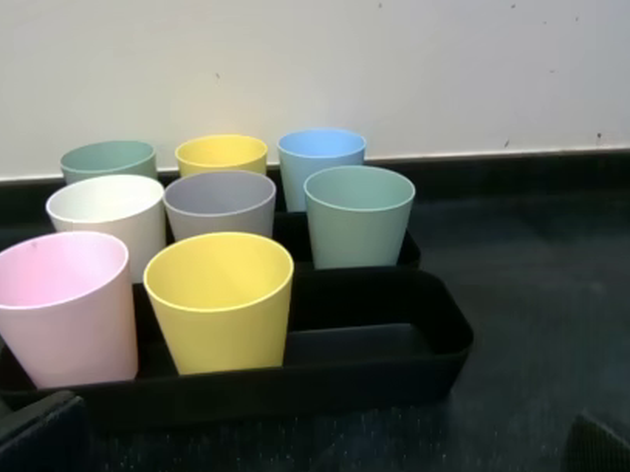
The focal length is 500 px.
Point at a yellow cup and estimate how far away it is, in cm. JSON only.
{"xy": [215, 279], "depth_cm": 29.9}
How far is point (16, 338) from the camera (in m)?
0.243
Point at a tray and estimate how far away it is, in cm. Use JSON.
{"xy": [378, 331], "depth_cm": 34.5}
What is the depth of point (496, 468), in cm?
25.5
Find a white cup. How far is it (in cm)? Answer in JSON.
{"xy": [110, 203], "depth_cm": 35.6}
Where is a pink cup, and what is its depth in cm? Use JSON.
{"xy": [51, 287], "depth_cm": 28.8}
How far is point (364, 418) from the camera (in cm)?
28.4
